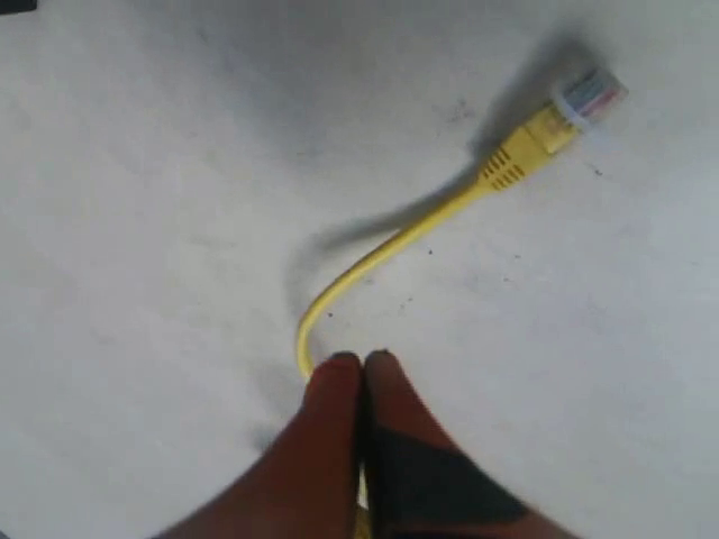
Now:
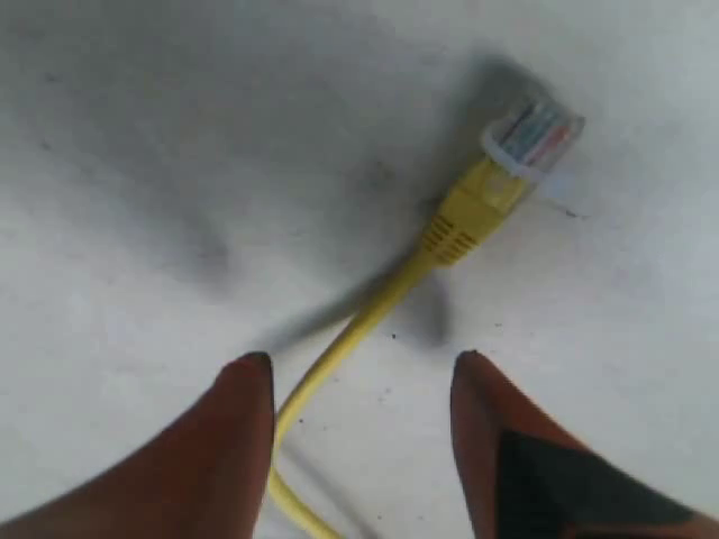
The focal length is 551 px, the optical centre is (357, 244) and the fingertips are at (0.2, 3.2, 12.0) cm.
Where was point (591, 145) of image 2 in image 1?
[628, 115]
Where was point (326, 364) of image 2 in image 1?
[362, 267]
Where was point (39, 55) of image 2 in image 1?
out of view
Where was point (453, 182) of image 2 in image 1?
[518, 123]
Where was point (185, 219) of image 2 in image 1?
[296, 122]
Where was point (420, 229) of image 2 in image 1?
[478, 161]
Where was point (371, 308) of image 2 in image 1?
[414, 225]
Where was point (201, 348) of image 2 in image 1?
[268, 234]
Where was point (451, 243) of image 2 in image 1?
[504, 172]
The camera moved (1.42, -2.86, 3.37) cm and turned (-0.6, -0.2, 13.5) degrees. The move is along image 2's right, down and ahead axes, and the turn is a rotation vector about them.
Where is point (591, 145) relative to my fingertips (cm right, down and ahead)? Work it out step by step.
Same point in image 1: (628, 115)
Lens distortion: small
Corrected for the turn = (628, 115) rotated by (0.6, 0.2, -13.5) degrees = (593, 48)
Disparity in y = 48 - 145 = -97 px
Pixels from centre = 48 - 244 = -196 px
Depth = (focal length * move down - pixels from centre * move ahead) / disparity = (551 * (-2.86) - (-196) * 3.37) / (-97) = (-1575.86 - (-660.52)) / (-97) = -915.34 / (-97) = 9.4 cm
Right of the camera = (x - centre x) * depth / focal length = (591 - 357) * 9.4 / 551 = 4.0 cm
Down from the camera = (y - centre y) * depth / focal length = (145 - 244) * 9.4 / 551 = -1.7 cm
Offset = (right, down, depth) - fingertips = (4.0, -1.7, 9.4) - (0.2, 3.2, 12.0) = (3.8, -4.9, -2.6) cm
Between the fingers? no
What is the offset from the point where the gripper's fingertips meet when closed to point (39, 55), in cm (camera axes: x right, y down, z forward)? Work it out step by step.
Same point in image 1: out of view, so can't triangulate
Estimated depth ~ 12.3 cm
Right of the camera = (x - centre x) * depth / focal length = (39 - 357) * 12.3 / 551 = -7.1 cm
Down from the camera = (y - centre y) * depth / focal length = (55 - 244) * 12.3 / 551 = -4.2 cm
Offset = (right, down, depth) - fingertips = (-7.1, -4.2, 12.3) - (0.2, 3.2, 12.0) = (-7.3, -7.4, 0.3) cm
Between the fingers? no
